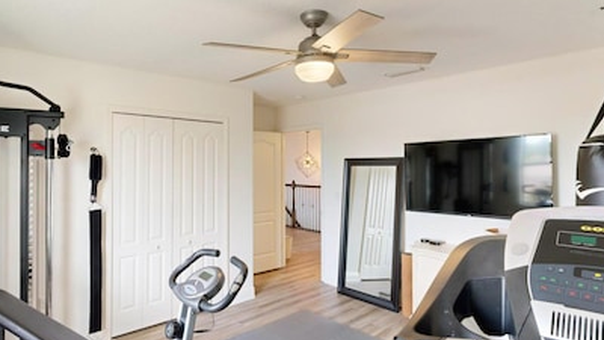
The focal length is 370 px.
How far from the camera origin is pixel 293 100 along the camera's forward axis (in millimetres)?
5209

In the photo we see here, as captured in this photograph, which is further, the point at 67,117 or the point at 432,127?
the point at 432,127

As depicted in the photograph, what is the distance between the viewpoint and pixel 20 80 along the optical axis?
273 centimetres

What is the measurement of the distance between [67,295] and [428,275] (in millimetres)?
3250

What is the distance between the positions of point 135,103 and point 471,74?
3276 millimetres

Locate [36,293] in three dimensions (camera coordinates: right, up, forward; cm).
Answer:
(-214, -99, 283)

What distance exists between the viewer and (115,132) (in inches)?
129

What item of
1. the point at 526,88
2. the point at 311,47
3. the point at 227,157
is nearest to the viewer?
the point at 311,47

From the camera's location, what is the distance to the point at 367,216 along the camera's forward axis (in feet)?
15.3

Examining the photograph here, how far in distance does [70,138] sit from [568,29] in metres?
3.83

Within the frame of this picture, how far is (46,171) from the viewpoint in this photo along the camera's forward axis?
284 centimetres

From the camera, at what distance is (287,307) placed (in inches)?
165

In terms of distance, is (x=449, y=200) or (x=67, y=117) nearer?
(x=67, y=117)

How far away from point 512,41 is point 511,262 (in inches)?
90.8

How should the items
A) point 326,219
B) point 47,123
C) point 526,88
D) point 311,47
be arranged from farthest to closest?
1. point 326,219
2. point 526,88
3. point 47,123
4. point 311,47

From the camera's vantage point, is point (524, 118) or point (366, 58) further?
point (524, 118)

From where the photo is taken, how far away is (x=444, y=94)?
13.2ft

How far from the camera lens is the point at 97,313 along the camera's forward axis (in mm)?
3136

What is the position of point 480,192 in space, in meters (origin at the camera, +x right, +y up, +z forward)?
(1.63, -0.20, 3.66)

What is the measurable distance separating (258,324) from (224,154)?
1.80 metres

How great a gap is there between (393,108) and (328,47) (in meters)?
2.49

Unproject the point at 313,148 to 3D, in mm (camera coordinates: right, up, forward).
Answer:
(223, 537, 9280)

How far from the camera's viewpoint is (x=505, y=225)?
3595mm
